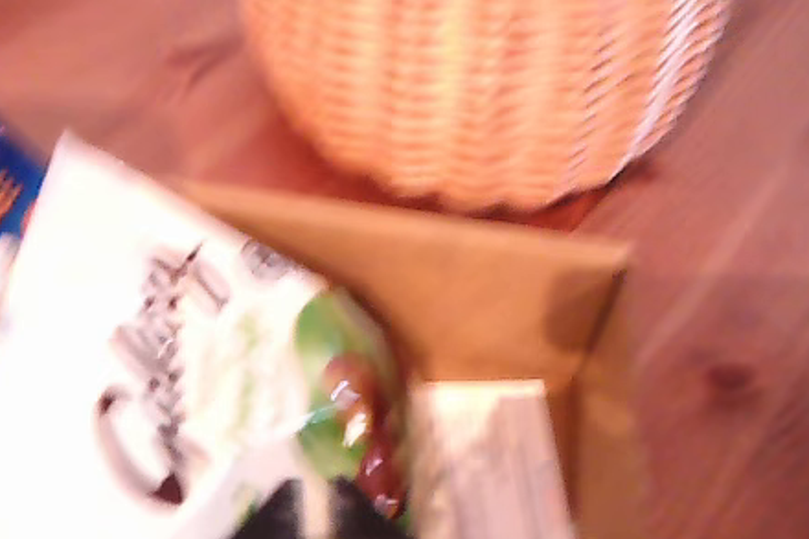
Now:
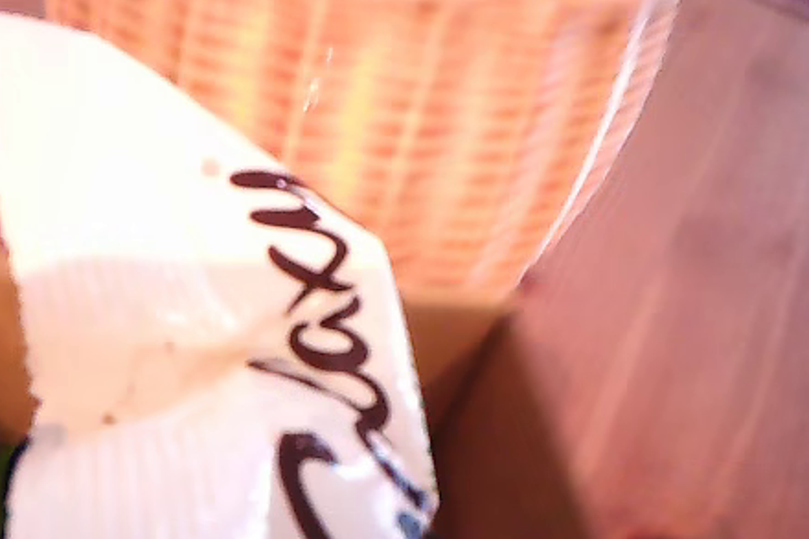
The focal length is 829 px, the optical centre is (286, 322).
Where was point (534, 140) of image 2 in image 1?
[605, 53]
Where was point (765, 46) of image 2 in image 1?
out of view
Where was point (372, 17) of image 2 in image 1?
out of view
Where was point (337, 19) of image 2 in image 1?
out of view
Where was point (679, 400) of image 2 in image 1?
[782, 268]
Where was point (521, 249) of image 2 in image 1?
[617, 144]
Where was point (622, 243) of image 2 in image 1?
[750, 136]
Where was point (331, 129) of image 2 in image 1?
[442, 60]
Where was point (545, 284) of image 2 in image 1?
[666, 175]
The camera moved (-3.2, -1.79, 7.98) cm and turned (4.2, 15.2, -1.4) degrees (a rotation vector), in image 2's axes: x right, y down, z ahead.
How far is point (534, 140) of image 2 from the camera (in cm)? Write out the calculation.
Same point in image 1: (605, 53)
Lens distortion: small
Without the rotation = (605, 53) rotated by (-4.2, -15.2, 1.4) degrees = (372, 138)
Shift in x = 372 - 534 = -162 px
Pixels from centre = 372 - 286 = 86 px
Depth = (focal length × move right - pixels from centre × move ahead) / shift = (829 × (-3.2) - 86 × 7.98) / (-162) = (-2652.8 - 686.28) / (-162) = -3339.08 / (-162) = 20.6 cm
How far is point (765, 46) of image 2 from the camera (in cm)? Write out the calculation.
Same point in image 1: out of view, so can't triangulate
Estimated depth ≈ 47.3 cm
